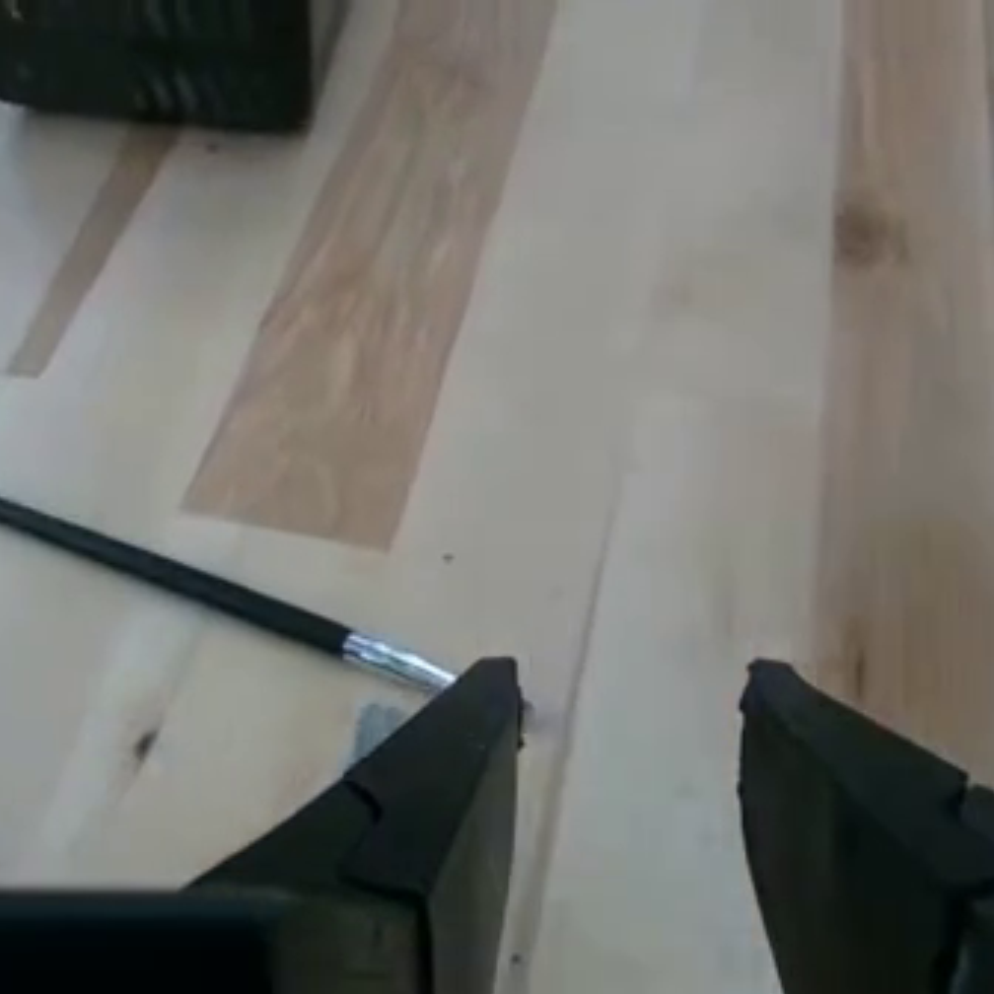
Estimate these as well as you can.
Which way must you shift to be aligned with the brush seen at <164, 578>: left or right?
1: left
2: right
1

Would moving the gripper 4 cm in its pointing direction leave it still before the brush seen at <164, 578>?
1: No
2: Yes
2

